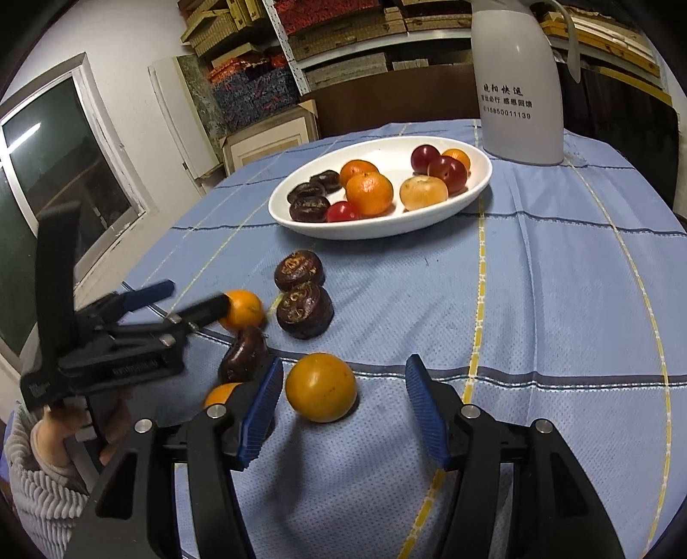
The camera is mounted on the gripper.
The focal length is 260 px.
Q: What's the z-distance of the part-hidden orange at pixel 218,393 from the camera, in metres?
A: 0.129
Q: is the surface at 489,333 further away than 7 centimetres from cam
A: Yes.
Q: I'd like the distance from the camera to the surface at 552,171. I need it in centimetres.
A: 24.7
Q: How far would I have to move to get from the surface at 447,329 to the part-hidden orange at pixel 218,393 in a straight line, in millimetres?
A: 140
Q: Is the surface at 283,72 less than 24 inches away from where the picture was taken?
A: No.
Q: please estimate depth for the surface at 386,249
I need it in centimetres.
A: 22.2
